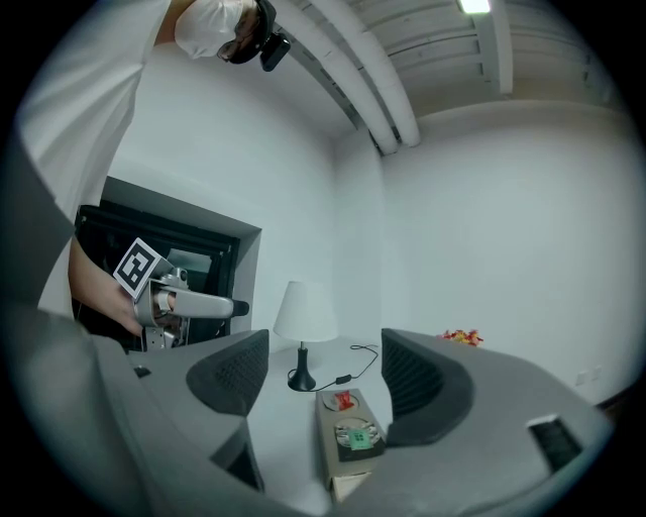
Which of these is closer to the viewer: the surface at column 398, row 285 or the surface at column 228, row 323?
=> The surface at column 228, row 323.
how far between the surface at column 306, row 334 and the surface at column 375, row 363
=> Around 457 mm.
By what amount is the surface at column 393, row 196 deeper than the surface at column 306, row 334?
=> Around 779 mm.
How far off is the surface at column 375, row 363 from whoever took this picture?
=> Around 603 mm.
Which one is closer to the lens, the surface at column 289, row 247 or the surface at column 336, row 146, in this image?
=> The surface at column 289, row 247.
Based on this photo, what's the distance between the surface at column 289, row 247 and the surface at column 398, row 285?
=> Around 797 mm.
